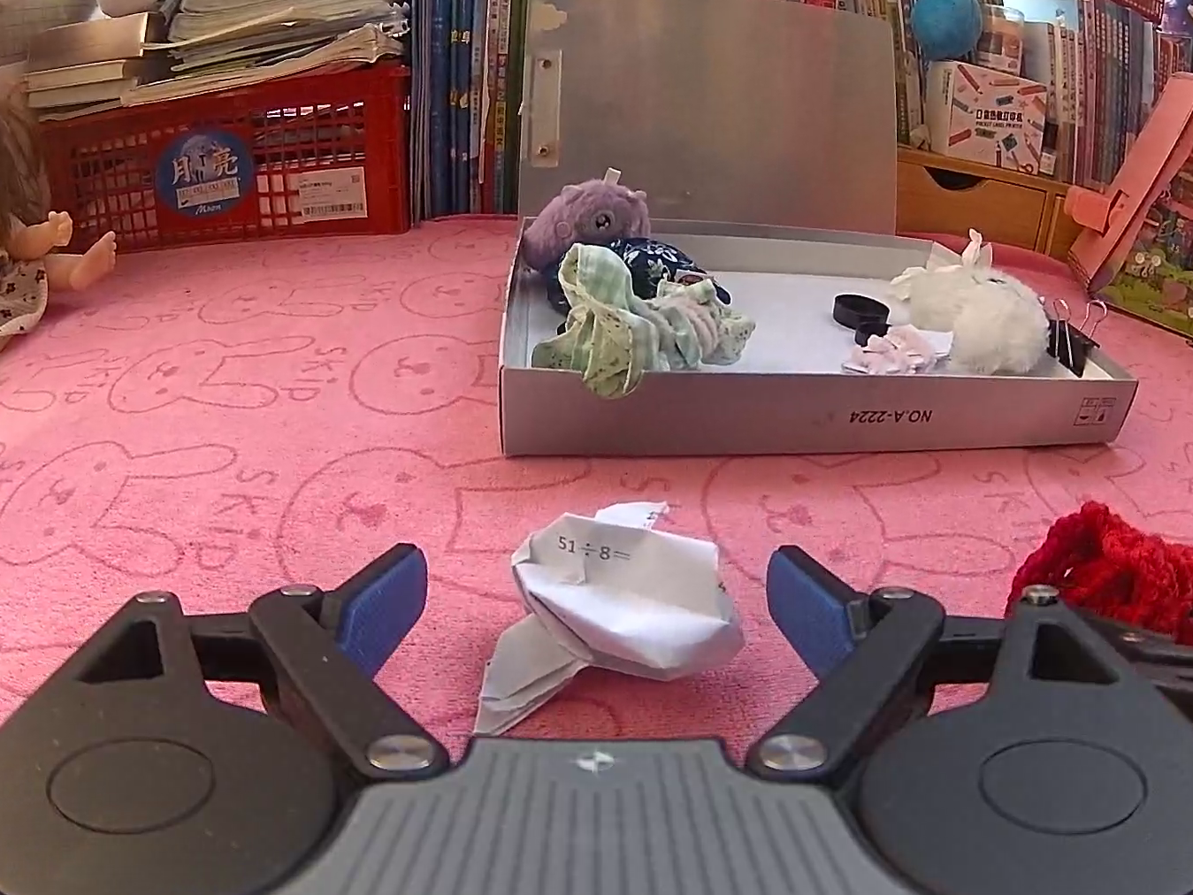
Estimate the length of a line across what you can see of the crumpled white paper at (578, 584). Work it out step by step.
Actual span ≈ 3.5 cm
Opposite edges: (558, 518), (604, 668)
Apparent span = √((604 − 558)² + (668 − 518)²) = 157 px
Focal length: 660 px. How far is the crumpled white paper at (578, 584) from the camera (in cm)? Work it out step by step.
Depth = focal length × actual span / apparent span = 660 × 3.5 / 157 = 14.7 cm
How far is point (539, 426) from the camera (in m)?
0.228
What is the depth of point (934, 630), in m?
0.084
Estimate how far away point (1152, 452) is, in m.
0.254
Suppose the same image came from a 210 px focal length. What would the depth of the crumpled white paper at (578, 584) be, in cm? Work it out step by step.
Depth = focal length × actual span / apparent span = 210 × 3.5 / 157 = 4.7 cm
